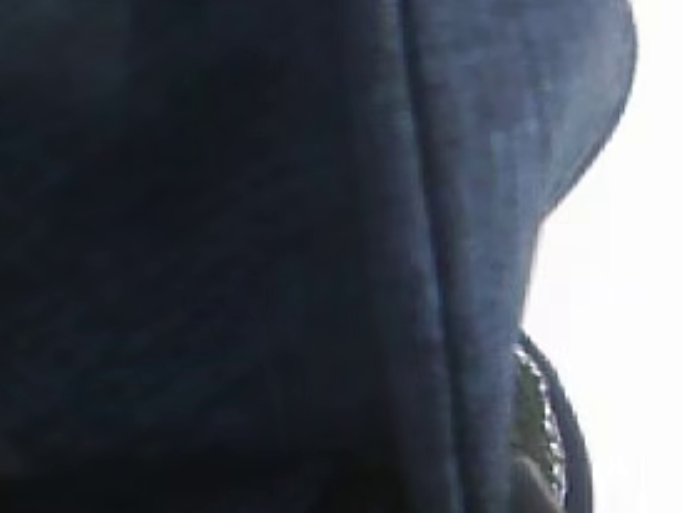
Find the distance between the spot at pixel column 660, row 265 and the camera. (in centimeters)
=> 35.7 centimeters
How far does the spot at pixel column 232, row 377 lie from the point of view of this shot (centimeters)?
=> 12.0 centimeters
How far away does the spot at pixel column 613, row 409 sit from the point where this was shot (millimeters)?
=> 350 millimeters
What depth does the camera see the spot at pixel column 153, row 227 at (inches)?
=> 4.6 inches
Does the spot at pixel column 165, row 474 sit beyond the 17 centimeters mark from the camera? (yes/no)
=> no
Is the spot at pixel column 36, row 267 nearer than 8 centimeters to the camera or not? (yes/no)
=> no
